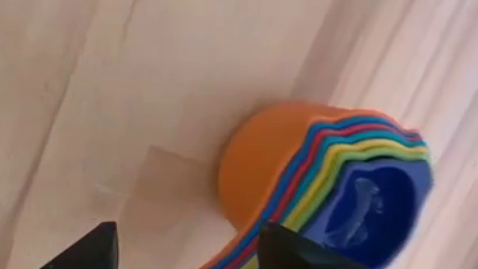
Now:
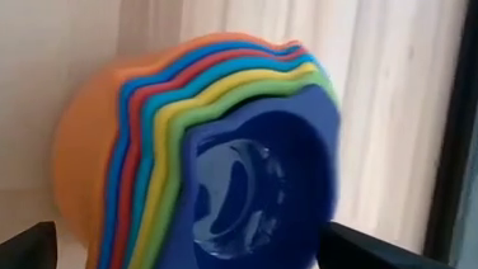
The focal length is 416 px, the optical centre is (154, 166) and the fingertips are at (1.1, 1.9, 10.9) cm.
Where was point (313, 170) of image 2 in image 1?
[402, 211]
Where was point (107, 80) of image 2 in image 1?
[288, 113]
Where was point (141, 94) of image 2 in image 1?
[323, 133]
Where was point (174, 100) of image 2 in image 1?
[341, 142]
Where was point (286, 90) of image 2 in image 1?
[405, 158]
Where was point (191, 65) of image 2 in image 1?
[355, 125]
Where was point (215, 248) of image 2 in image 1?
[327, 238]
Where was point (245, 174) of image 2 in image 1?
[356, 199]
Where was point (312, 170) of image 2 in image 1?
[402, 210]
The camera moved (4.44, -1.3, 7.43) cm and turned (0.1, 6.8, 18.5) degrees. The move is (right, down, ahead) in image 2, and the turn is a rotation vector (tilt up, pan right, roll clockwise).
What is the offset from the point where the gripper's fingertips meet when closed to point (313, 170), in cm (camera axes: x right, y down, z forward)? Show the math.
In image 1: (402, 211)
Lens distortion: small, but the shift is too small to rely on once the turn is undone
Estimated depth: about 11.3 cm
Right of the camera = (x - centre x) * depth / focal length = (313 - 154) * 11.3 / 416 = 4.3 cm
Down from the camera = (y - centre y) * depth / focal length = (170 - 166) * 11.3 / 416 = 0.1 cm
Offset = (right, down, depth) - fingertips = (4.3, 0.1, 11.3) - (1.1, 1.9, 10.9) = (3.2, -1.8, 0.4) cm
Would closing now pinch that exact spot? maybe
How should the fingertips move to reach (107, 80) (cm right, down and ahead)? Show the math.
In image 1: (288, 113)
Lens distortion: small
Corrected for the turn = (288, 113) rotated by (-0.1, -6.8, -18.5) degrees = (213, 84)
Shift in x = 213 - 107 = 106 px
Pixels from centre = 213 - 154 = 59 px
Depth = (focal length * move right - pixels from centre * move ahead) / shift = (416 * 4.44 - 59 * 7.43) / 106 = (1847.04 - 438.37) / 106 = 1408.67 / 106 = 13.3 cm
Right of the camera = (x - centre x) * depth / focal length = (107 - 154) * 13.3 / 416 = -1.5 cm
Down from the camera = (y - centre y) * depth / focal length = (80 - 166) * 13.3 / 416 = -2.7 cm
Offset = (right, down, depth) - fingertips = (-1.5, -2.7, 13.3) - (1.1, 1.9, 10.9) = (-2.6, -4.6, 2.4) cm
Would closing now pinch that exact spot? no
